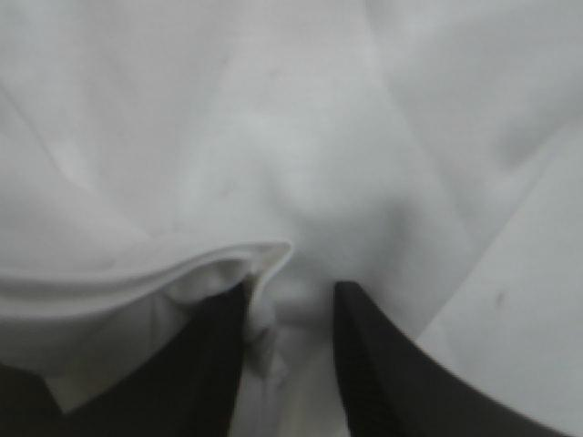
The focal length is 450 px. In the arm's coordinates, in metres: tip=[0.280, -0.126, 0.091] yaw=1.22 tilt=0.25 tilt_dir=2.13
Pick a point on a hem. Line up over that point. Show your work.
Hem: at (265, 250)
Where the gripper would land: (286, 297)
Offset right in the image ≈ -0.005 m
Offset up in the image ≈ 0.014 m
Image right, in the arm's axes = (cos(yaw), sin(yaw)) = (cos(1.22), sin(1.22)) = (0.344, 0.939)
Image up, in the arm's axes = (-sin(yaw), cos(yaw)) = (-0.939, 0.344)
Move = offset right * image right + offset up * image up = -0.005 * (0.344, 0.939) + 0.014 * (-0.939, 0.344) = (-0.015, 0.000) m
New position = tip + move = (0.280, -0.126) + (-0.015, 0.000) = (0.265, -0.126) m
Distance to move = sqrt((-0.015)^2 + 0.000^2) = 0.015 m
Lined up already (within 0.02 m)? 0.015 < 0.02, so yes
